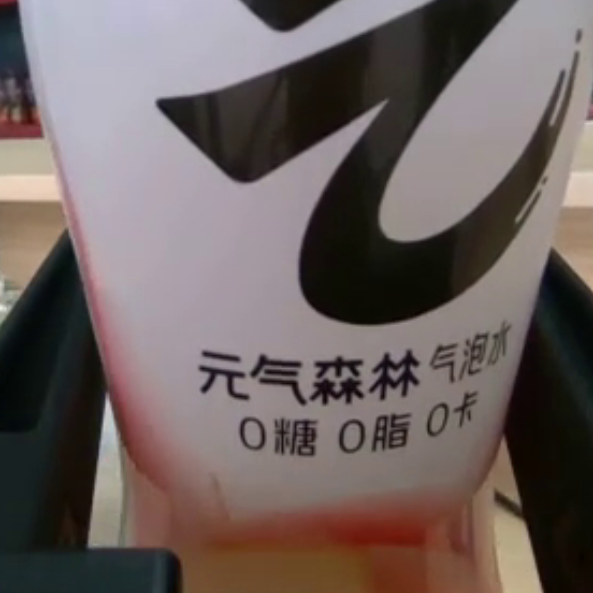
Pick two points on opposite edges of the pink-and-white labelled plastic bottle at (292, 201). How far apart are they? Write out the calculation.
Real size ~ 5.3 cm
Endpoints: (65, 201), (559, 201)
Size in the image = 559 - 65 = 494 px
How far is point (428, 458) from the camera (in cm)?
8.4
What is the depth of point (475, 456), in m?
0.089
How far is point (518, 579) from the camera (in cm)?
34.5
